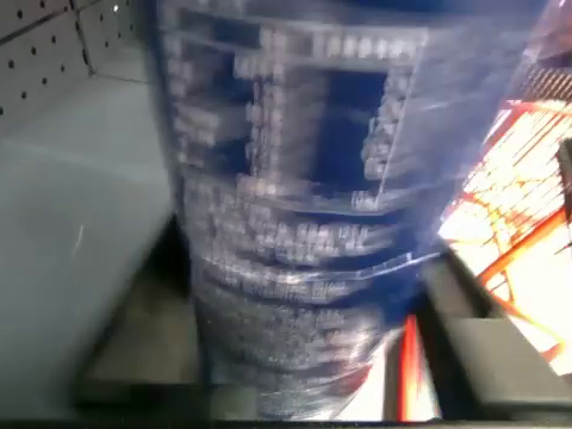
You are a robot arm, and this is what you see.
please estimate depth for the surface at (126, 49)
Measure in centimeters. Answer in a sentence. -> The camera is separated from the surface at (126, 49) by 35.7 cm.
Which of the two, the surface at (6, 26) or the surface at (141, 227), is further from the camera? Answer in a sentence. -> As for the surface at (6, 26) and the surface at (141, 227), the farther away is the surface at (6, 26).
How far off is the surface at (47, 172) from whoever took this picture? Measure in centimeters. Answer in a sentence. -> Along the camera's viewing axis, the surface at (47, 172) is 22.5 cm out.
